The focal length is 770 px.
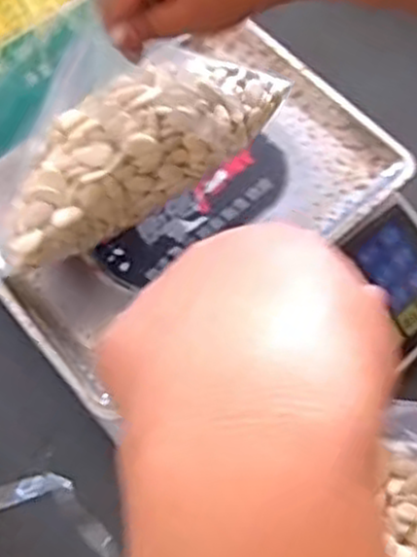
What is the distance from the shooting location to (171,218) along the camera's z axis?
63.5cm

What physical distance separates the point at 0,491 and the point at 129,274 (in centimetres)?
22.4

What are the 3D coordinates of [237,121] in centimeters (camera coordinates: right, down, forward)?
(1.9, -10.8, 52.5)

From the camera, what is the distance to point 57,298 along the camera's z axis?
1.980ft

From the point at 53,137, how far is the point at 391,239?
30.2cm

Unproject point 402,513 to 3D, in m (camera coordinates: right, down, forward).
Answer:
(0.147, 0.179, 0.626)

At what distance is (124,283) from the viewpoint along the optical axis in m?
0.617

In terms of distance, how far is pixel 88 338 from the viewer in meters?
0.595

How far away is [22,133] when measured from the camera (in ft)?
2.273

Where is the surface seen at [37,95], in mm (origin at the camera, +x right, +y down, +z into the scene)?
(-158, -169, 691)

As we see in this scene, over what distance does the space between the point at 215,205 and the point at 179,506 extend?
0.495m

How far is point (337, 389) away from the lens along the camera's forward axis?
172mm

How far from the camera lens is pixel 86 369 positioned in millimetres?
576

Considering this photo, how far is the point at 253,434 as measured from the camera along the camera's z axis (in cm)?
16.2

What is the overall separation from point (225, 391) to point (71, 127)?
1.369 feet

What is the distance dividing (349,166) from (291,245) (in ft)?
1.511

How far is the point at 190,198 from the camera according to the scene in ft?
2.100
